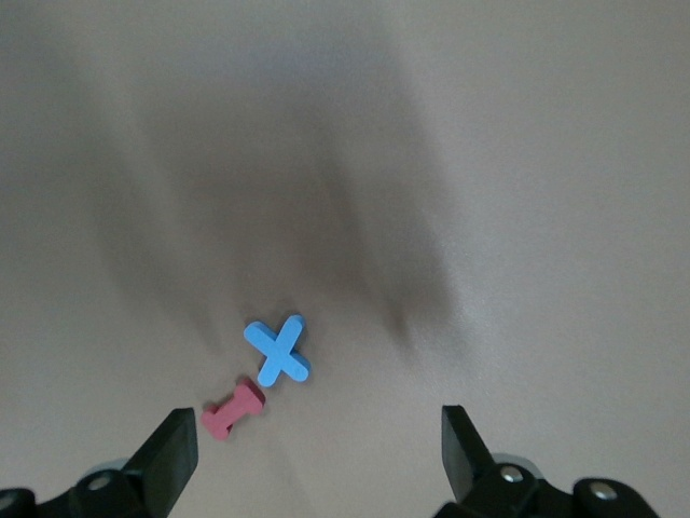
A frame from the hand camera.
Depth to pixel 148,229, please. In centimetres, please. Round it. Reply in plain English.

In camera coordinates, pixel 148,229 has a depth of 20 centimetres.

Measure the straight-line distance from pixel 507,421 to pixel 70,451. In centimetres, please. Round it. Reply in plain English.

Measured point to point, pixel 507,421 and pixel 70,451 are 23 centimetres apart.

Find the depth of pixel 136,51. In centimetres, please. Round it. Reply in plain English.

Seen from the camera, pixel 136,51 lies at a depth of 19 centimetres.

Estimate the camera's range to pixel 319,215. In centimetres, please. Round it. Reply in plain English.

Pixel 319,215 appears at a camera distance of 20 centimetres.

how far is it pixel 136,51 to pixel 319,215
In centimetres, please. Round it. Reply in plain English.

The segment joining pixel 136,51 and pixel 319,215 has a length of 11 centimetres.

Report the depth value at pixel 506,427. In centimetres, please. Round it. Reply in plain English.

Pixel 506,427 lies at roughly 21 centimetres from the camera.

